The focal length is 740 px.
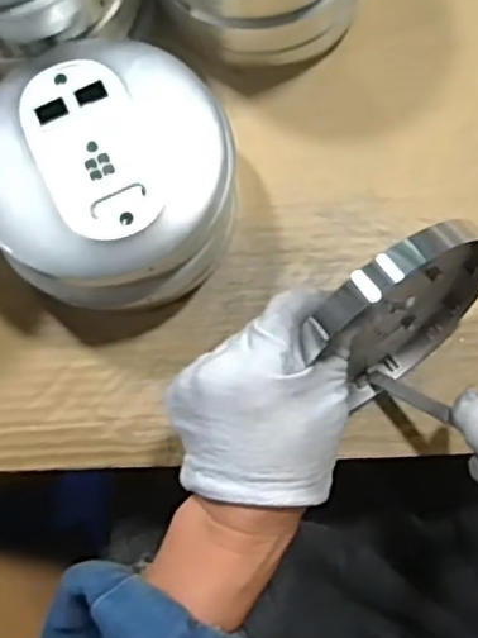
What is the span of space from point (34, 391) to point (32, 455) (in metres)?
0.037

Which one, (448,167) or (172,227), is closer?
(172,227)

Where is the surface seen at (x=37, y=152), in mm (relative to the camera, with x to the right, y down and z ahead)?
(-105, -88, 389)

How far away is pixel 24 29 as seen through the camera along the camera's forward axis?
40.2cm

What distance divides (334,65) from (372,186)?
8.9cm

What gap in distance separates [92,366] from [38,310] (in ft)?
0.158

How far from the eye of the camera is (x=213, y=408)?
0.328 m

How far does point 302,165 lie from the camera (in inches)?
18.32

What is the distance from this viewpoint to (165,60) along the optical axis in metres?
0.397

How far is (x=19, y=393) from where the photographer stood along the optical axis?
450mm

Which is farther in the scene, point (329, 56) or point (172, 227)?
point (329, 56)

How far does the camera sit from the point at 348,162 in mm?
465

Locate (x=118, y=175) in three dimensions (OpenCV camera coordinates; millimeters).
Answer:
(-62, -75, 384)

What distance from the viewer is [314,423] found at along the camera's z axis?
0.329 meters

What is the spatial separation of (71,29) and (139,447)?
24.6 centimetres

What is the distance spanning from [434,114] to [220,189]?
16.5 cm

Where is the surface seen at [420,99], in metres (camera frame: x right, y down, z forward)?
(0.119, -0.144, 0.466)

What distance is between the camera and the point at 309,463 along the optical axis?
329 millimetres

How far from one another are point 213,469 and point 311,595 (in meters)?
0.181

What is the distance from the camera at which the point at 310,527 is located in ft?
1.638
